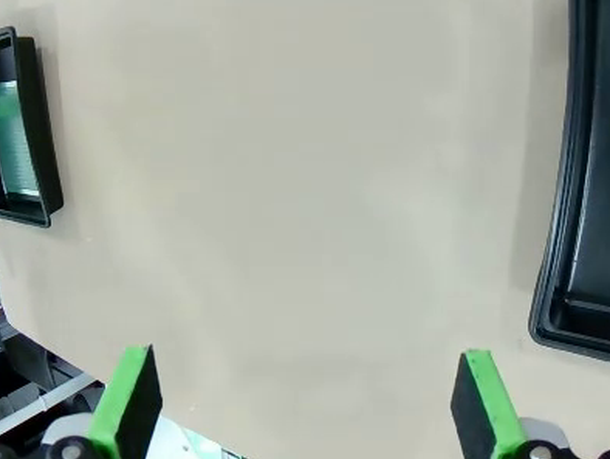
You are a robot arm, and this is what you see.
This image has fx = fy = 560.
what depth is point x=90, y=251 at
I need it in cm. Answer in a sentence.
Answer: The estimated depth of point x=90, y=251 from the camera is 49.7 cm.
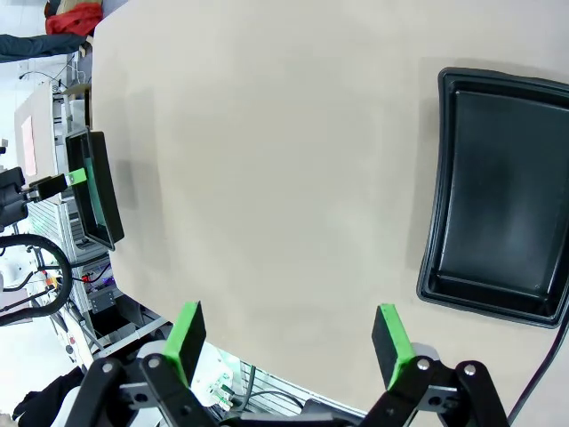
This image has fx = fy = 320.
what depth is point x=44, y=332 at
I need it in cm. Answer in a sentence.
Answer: The estimated depth of point x=44, y=332 from the camera is 211.1 cm.
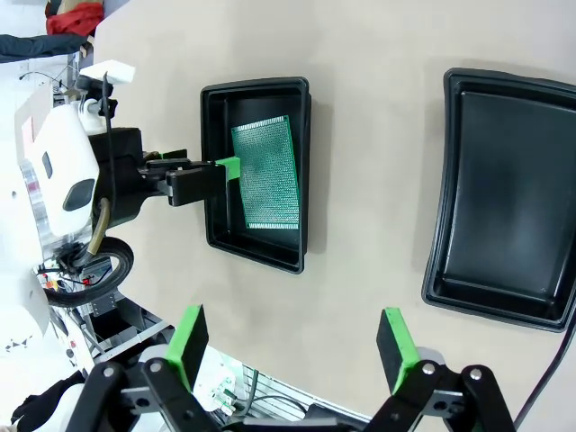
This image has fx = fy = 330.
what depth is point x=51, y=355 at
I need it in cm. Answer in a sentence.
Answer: The estimated depth of point x=51, y=355 from the camera is 208.6 cm.
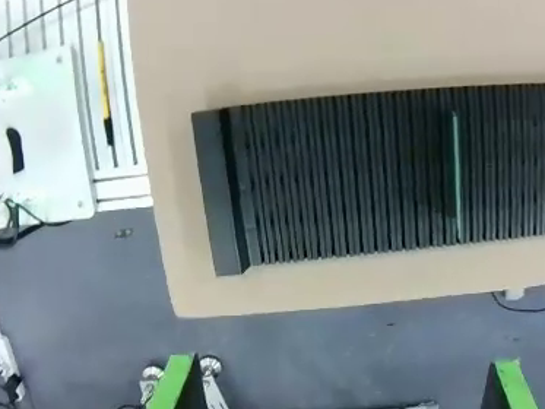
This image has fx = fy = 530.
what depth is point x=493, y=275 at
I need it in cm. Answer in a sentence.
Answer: The estimated depth of point x=493, y=275 from the camera is 58.7 cm.
